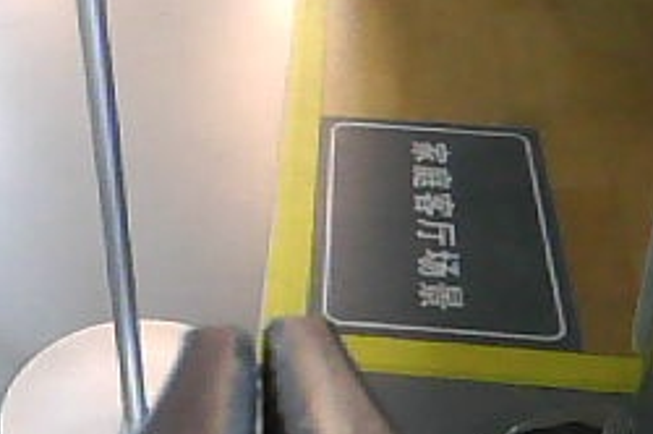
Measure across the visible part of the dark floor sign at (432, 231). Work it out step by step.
True size ≈ 28.9 cm
Edge pixels: (319, 224), (559, 239)
Size in the image = sqrt((559 - 319)^2 + (239 - 224)^2) = 240 px
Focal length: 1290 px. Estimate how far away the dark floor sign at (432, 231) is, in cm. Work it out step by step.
Distance = focal length * true size / size in the image = 1290 * 28.9 / 240 = 155.3 cm
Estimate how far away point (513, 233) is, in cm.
156.4
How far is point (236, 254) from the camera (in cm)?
153.2
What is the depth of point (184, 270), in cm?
150.9
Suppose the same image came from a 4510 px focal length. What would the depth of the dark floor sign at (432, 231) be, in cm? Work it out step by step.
Distance = focal length * true size / size in the image = 4510 * 28.9 / 240 = 543.1 cm
